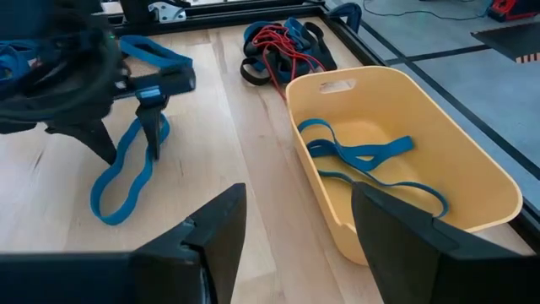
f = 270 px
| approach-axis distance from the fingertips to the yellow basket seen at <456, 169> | 0.14 meters. |
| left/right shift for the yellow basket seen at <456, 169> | Right by 0.17 meters. |
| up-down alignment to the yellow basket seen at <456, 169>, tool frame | Down by 0.05 meters. |
